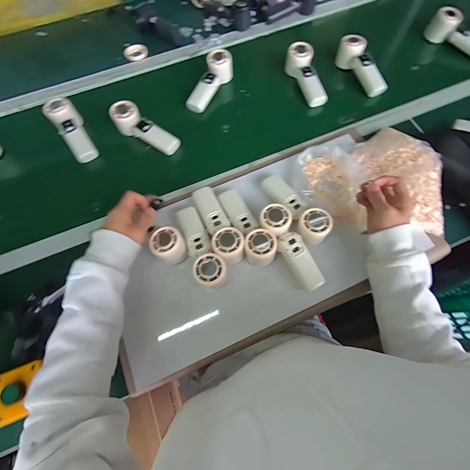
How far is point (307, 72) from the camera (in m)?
0.569
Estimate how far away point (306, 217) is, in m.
0.433
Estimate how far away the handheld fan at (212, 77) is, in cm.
60.3
